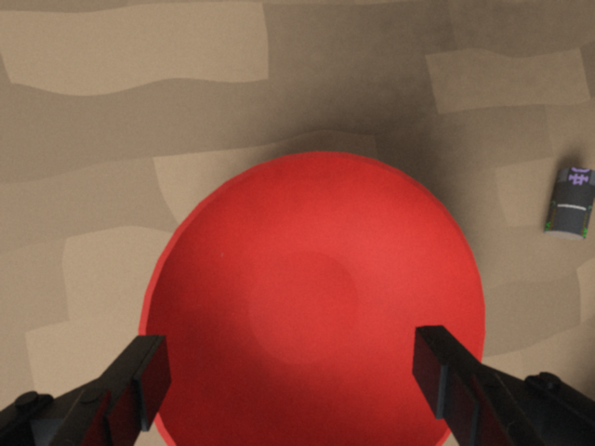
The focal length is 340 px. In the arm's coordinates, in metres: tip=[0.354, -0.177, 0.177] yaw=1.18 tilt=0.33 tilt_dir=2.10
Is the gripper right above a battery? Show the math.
Battery: at (571, 203)
Where the gripper would land: (257, 294)
Offset right in the image ≈ 0.230 m
Offset up in the image ≈ 0.054 m
Image right, in the arm's axes = (cos(yaw), sin(yaw)) = (cos(1.18), sin(1.18)) = (0.381, 0.925)
Image up, in the arm's axes = (-sin(yaw), cos(yaw)) = (-0.925, 0.381)
Move = offset right * image right + offset up * image up = 0.230 * (0.381, 0.925) + 0.054 * (-0.925, 0.381) = (0.038, 0.233) m
Goal = tip + move = (0.354, -0.177) + (0.038, 0.233) = (0.392, 0.056) m
Distance to move = sqrt(0.038^2 + 0.233^2) = 0.236 m
Lined up (within 0.02 m)? 0.236 >= 0.02, so no
